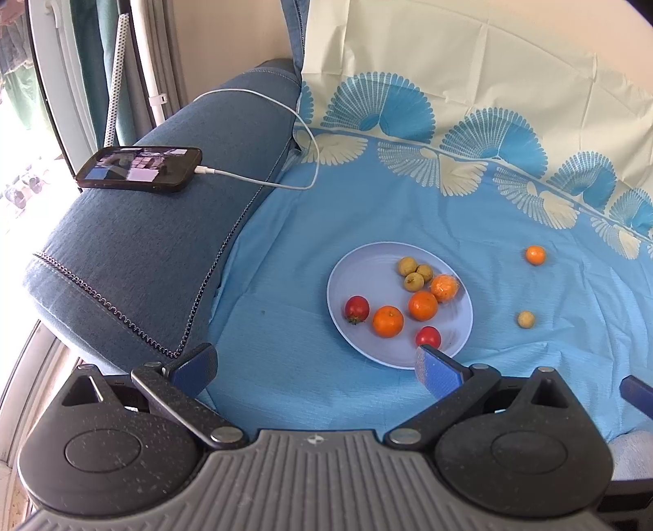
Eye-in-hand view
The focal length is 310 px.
Between the spot at pixel (134, 179) and the spot at pixel (292, 336), the one closer to the camera is the spot at pixel (134, 179).
The distance from the camera to the spot at pixel (99, 357) is 211 millimeters.
A string stretched from the spot at pixel (99, 357) to the spot at pixel (187, 247) would measure 148 millimeters.
Relative to the camera, the spot at pixel (129, 116) is deeper than the spot at pixel (473, 108) by 89 millimeters.
